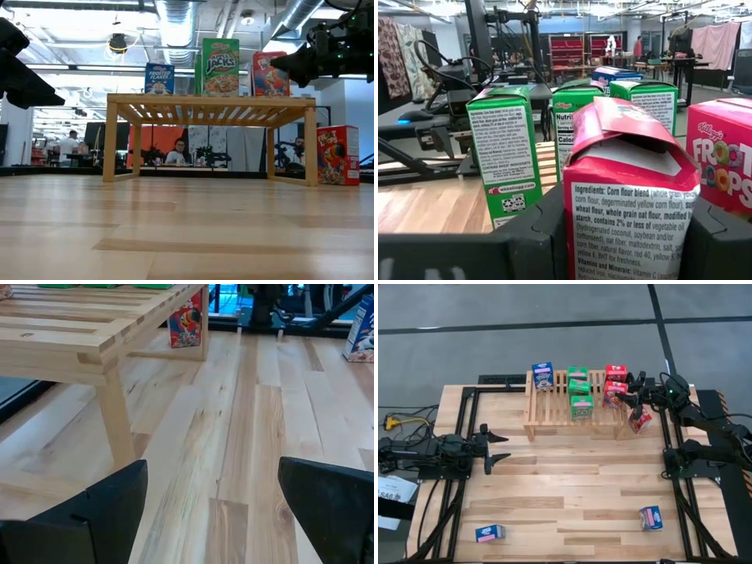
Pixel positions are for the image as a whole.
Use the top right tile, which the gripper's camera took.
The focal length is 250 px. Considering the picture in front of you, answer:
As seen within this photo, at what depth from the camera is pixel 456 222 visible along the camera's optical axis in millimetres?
542

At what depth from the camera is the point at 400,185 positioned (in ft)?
2.300

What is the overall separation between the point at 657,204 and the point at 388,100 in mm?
3570

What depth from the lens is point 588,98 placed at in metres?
0.184

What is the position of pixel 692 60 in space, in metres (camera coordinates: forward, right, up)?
(3.536, 1.871, 1.163)

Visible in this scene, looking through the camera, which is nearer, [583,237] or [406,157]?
[583,237]

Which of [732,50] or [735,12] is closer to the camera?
[732,50]

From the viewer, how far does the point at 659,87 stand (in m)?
0.201

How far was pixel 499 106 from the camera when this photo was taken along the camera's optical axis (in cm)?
17.2

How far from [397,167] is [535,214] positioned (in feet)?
2.696

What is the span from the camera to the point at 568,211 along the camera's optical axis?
0.247 ft

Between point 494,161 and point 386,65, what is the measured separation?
346.5cm

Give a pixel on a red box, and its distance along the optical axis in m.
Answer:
[627, 203], 0.068 m

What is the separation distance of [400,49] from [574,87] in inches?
156.61

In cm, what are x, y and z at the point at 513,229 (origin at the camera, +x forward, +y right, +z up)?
(6.3, -1.2, -2.2)

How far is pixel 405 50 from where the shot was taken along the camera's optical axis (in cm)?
351.4

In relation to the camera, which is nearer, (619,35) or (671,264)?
(671,264)

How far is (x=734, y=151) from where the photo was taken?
10.2 cm
